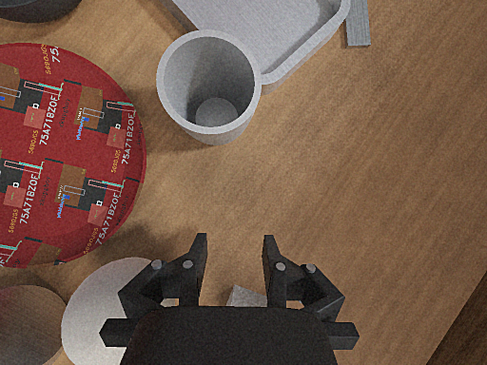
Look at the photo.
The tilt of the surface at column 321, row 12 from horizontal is 0°.
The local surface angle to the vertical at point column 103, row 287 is 39°.
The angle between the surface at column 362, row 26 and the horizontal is 0°.
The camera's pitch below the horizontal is 86°.
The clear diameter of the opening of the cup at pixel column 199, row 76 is 4.9 cm.
